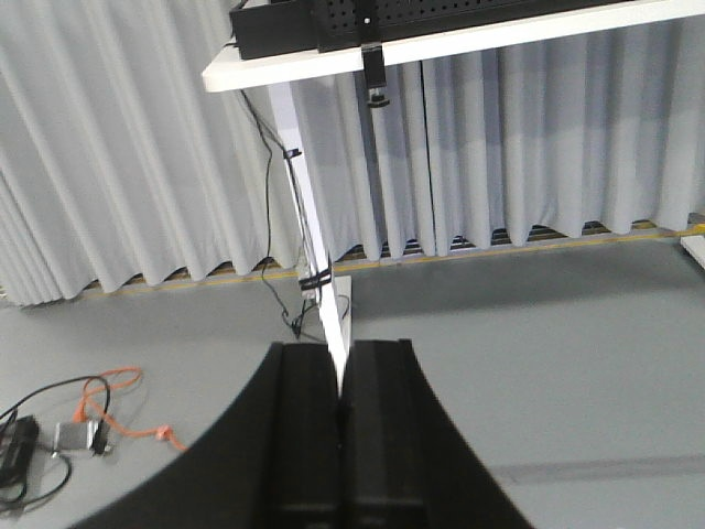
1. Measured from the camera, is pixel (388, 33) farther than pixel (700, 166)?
no
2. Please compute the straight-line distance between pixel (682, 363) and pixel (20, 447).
Close to 1.58 m.
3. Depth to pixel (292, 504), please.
It's roughly 0.08 m from the lens.
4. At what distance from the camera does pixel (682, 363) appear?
1.28 m from the camera.
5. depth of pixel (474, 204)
Roughly 1.69 m.
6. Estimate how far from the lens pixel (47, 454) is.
Pixel (47, 454) sits about 1.34 m away.
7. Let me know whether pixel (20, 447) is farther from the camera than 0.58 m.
yes
